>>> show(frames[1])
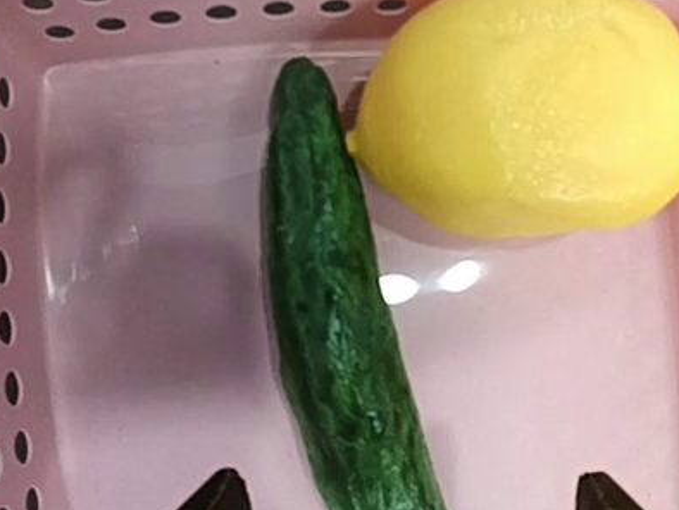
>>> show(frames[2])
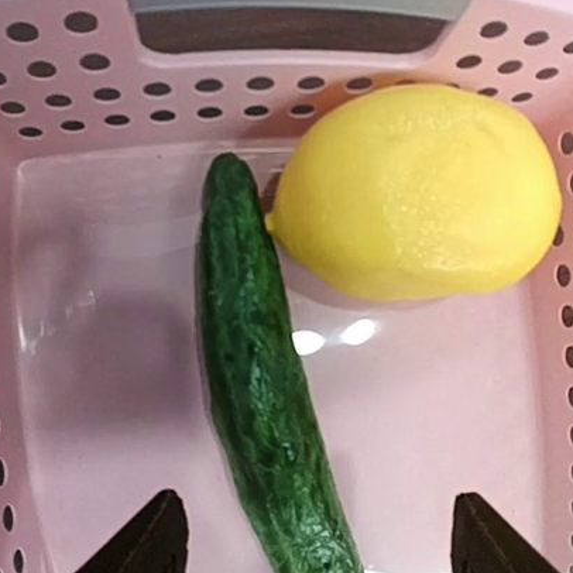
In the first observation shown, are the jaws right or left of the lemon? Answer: Left
